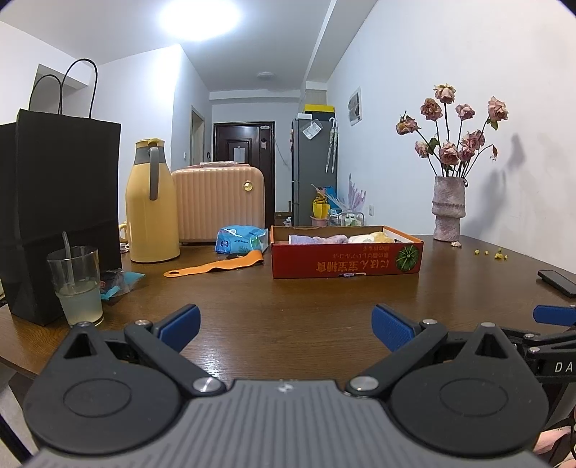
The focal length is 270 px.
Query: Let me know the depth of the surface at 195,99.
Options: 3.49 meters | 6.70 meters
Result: 3.49 meters
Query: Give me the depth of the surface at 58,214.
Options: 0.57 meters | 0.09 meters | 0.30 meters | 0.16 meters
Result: 0.30 meters
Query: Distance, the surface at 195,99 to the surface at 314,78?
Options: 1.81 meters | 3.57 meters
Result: 1.81 meters
